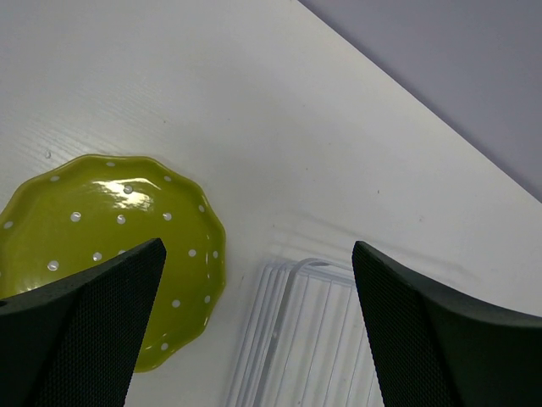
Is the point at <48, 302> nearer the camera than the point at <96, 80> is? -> Yes.
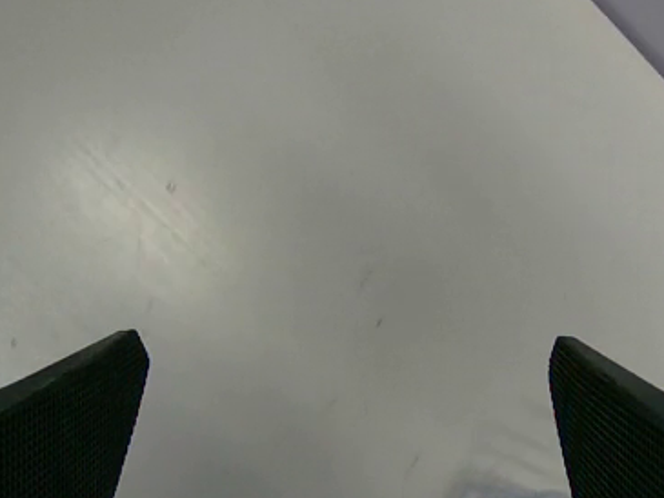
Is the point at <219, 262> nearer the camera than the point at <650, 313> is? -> Yes.
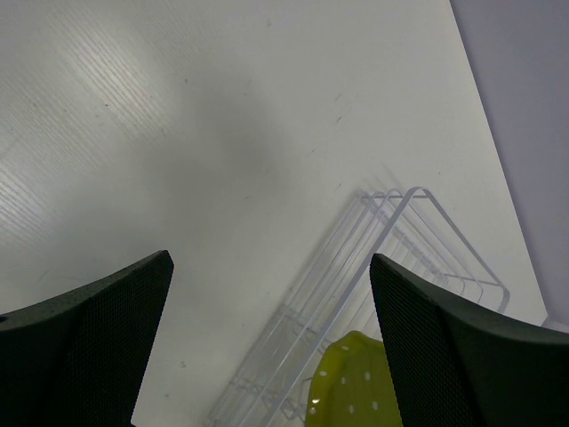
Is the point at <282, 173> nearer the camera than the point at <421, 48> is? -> Yes.
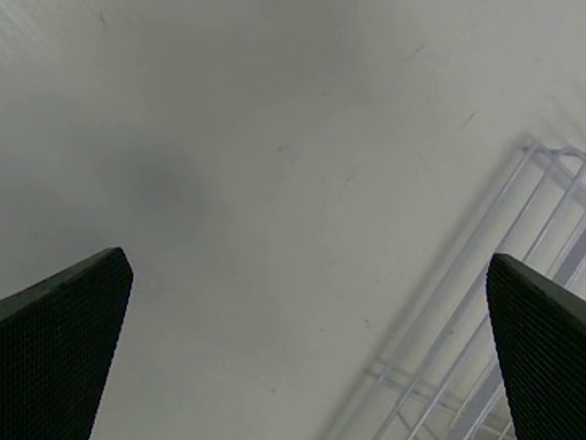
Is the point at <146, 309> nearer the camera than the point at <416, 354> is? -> Yes.
